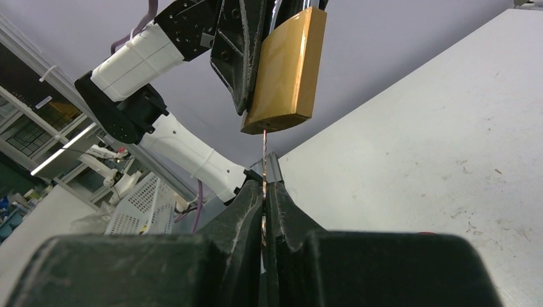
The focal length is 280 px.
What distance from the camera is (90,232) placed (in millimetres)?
2410

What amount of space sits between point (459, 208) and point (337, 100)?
0.46 metres

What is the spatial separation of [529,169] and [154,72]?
545mm

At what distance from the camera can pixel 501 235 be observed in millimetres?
360

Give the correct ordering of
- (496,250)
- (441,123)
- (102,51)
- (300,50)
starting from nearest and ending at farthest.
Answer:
(300,50) → (496,250) → (441,123) → (102,51)

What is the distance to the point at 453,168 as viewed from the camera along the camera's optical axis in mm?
470

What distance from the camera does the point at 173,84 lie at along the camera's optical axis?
0.73 meters

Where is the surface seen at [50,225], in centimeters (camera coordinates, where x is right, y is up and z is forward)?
(-177.6, -58.9, 223.0)

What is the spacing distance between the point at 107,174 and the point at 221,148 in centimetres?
89.0

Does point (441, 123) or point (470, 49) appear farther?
point (470, 49)

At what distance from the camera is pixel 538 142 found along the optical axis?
1.365 feet

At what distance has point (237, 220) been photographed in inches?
3.61

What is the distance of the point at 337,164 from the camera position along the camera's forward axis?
0.66 meters

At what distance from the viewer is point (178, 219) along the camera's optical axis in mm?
884

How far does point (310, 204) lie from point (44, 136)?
2759 mm

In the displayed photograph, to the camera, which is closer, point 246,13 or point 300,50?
point 300,50

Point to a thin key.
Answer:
(264,160)

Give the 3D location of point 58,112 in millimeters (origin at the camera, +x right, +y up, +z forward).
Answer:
(-1878, 364, 2446)

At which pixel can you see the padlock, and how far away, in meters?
(285, 70), 0.130 meters
